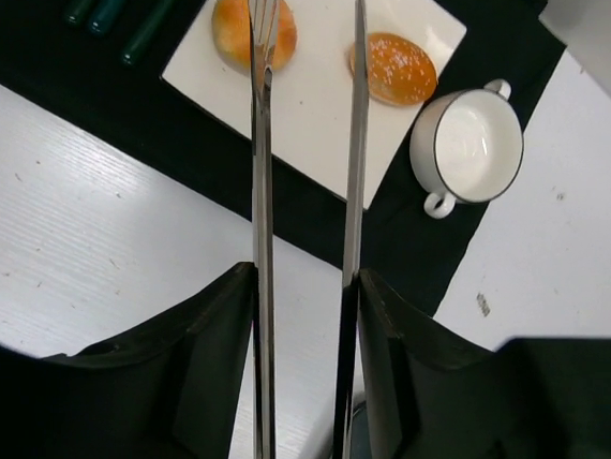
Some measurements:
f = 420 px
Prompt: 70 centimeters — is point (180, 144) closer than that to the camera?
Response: yep

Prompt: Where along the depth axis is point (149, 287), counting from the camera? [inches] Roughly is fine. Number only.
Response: 14

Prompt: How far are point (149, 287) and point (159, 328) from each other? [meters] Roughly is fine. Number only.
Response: 0.29

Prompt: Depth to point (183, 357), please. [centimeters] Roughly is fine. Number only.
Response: 8

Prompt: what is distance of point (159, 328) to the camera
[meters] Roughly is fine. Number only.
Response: 0.09

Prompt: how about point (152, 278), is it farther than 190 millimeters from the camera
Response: yep

